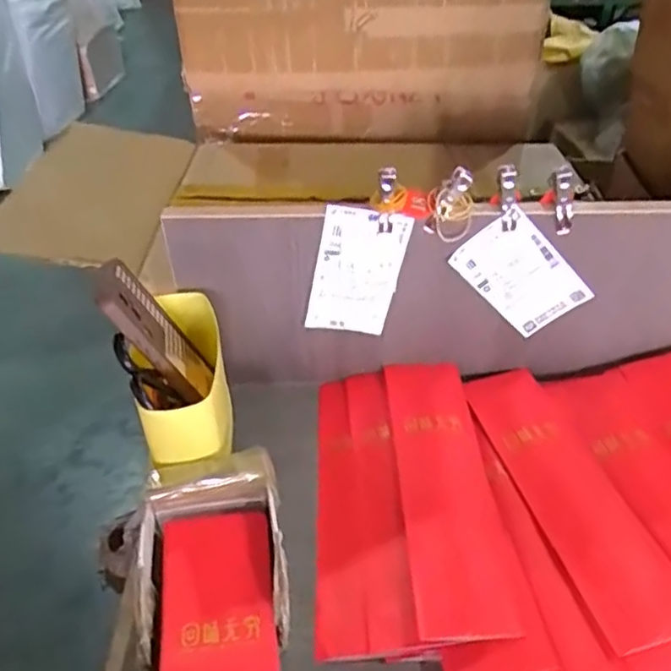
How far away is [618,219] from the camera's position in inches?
21.29

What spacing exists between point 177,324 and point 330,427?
17.7 centimetres

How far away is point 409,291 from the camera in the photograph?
1.915 ft

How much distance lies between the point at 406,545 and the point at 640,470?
0.22 meters

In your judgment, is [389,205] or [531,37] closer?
[389,205]

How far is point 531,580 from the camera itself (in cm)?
47.3

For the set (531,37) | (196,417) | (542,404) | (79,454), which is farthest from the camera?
(79,454)

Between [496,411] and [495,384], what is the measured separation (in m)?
0.04

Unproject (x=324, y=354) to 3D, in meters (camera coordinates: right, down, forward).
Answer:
(-0.011, 0.019, 0.635)

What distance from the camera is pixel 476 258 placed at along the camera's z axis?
1.840 feet

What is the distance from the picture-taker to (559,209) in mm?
532

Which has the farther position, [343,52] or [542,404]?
[343,52]

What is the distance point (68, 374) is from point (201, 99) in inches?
39.40

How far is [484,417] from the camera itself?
583mm

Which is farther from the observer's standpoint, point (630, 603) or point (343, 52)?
point (343, 52)

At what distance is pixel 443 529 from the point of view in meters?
0.50

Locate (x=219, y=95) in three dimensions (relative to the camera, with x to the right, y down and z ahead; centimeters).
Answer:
(-17.2, -35.5, 92.9)

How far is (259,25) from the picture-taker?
844 mm

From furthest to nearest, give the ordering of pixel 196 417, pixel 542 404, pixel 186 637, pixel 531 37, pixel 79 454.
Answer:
pixel 79 454
pixel 531 37
pixel 542 404
pixel 196 417
pixel 186 637

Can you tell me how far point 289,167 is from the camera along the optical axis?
952 mm

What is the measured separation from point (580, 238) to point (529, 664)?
34.3 cm

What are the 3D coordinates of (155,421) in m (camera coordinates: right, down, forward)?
(-0.136, 0.065, 0.473)

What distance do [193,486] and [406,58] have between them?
0.66 meters
